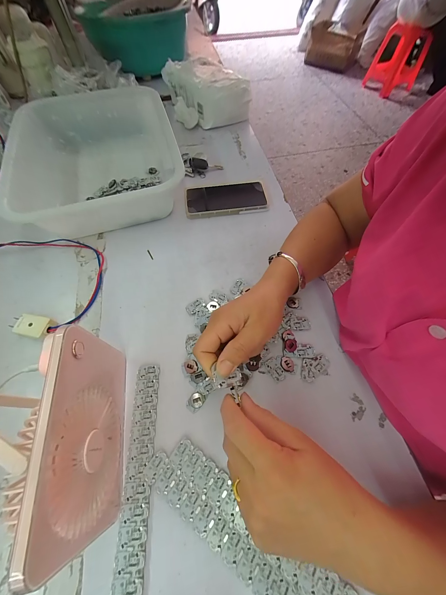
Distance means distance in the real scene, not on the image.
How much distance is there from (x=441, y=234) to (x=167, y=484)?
356 millimetres

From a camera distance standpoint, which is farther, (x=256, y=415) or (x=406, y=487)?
(x=406, y=487)

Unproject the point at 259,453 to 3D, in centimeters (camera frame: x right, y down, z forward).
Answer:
(2.7, 11.4, 16.6)

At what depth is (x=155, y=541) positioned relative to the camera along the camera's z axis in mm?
232

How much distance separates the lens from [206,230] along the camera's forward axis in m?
0.44

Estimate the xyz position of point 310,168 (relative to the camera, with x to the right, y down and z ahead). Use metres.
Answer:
(0.632, -0.926, 1.640)

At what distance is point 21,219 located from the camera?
340 millimetres

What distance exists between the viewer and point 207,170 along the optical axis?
0.51m

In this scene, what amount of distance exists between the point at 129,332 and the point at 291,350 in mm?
238

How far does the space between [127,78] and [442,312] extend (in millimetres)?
835

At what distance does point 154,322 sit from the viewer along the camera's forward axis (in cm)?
34.9

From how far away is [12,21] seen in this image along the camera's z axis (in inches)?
24.58

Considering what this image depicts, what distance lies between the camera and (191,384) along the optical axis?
303mm

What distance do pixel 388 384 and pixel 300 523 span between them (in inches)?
5.88

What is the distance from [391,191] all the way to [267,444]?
273 mm

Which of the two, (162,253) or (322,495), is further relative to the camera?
(162,253)

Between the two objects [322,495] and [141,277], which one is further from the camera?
[141,277]

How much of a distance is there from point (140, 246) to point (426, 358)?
0.42m

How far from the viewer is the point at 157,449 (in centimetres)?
26.8

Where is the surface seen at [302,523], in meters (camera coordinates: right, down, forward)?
(0.053, 0.151, 0.152)

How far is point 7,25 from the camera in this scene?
65.6 centimetres

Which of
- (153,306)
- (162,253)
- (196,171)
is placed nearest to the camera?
(153,306)

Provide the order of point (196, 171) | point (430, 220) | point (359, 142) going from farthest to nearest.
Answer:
point (359, 142) > point (196, 171) > point (430, 220)
